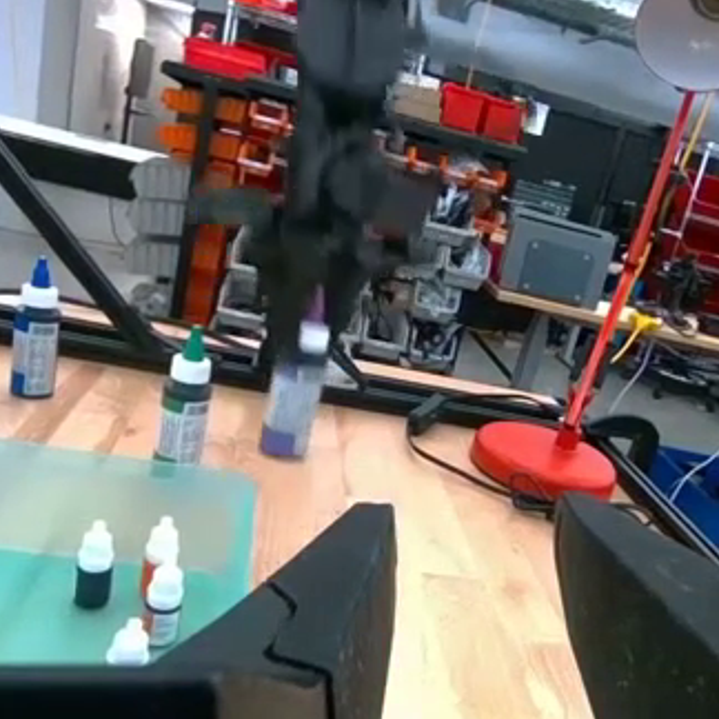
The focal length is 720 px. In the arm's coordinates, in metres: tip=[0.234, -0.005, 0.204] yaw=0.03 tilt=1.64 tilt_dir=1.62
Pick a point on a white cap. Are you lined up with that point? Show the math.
White cap: at (125, 640)
Going straight down, the gripper lands: below the picture
Error right in the picture ≈ -0.101 m
Error up in the picture ≈ 0.170 m
Picture right, in the arm's axes = (cos(yaw), sin(yaw)) = (cos(0.03), sin(0.03)) = (1.000, 0.030)
Picture up, in the arm's axes = (-sin(yaw), cos(yaw)) = (-0.030, 1.000)
Move = error right × picture right + error up × picture up = -0.101 × (1.000, 0.030) + 0.170 × (-0.030, 1.000) = (-0.106, 0.167) m
New position = tip + move = (0.234, -0.005) + (-0.106, 0.167) = (0.128, 0.162) m
Length of the move = √((-0.106)² + 0.167²) = 0.198 m
Lined up (within 0.02 m)? 0.198 ≥ 0.02, so no
